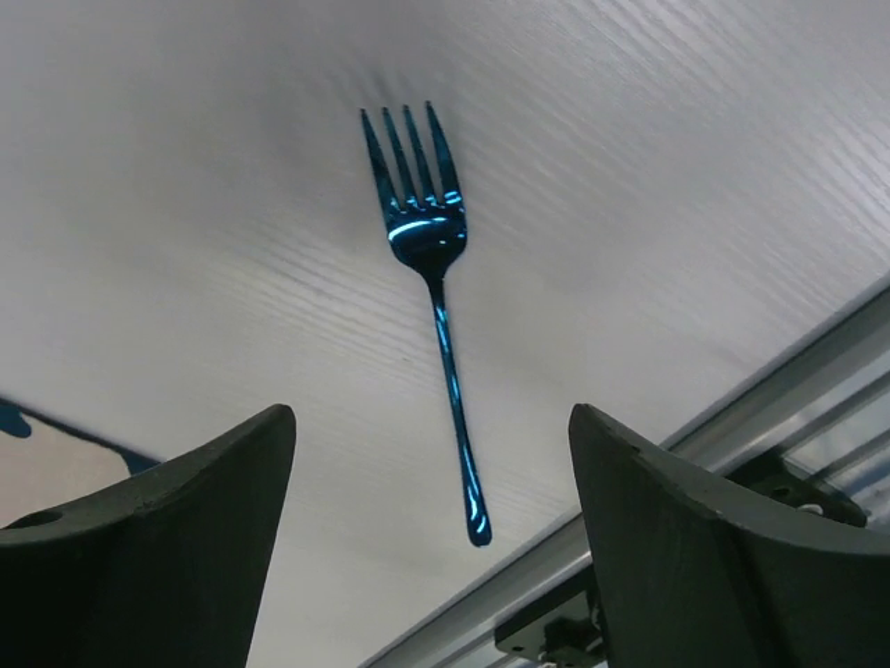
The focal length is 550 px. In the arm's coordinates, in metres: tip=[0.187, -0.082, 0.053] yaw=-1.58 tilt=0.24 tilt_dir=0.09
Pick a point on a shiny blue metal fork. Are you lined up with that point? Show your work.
Shiny blue metal fork: pixel (427, 223)
Spot straight below the gripper: (435, 324)
Gap right in the image ≈ -0.002 m
Gap up in the image ≈ 0.037 m
Image right, in the arm's axes = (cos(yaw), sin(yaw)) = (cos(-1.58), sin(-1.58)) = (-0.009, -1.000)
Image up, in the arm's axes = (-sin(yaw), cos(yaw)) = (1.000, -0.009)
Move = gap right × image right + gap up × image up = -0.002 × (-0.009, -1.000) + 0.037 × (1.000, -0.009) = (0.037, 0.002) m
Target = tip + move = (0.187, -0.082) + (0.037, 0.002) = (0.224, -0.080) m
Length of the move = √(0.037² + 0.002²) = 0.037 m
Lined up (within 0.02 m)? 0.037 ≥ 0.02, so no
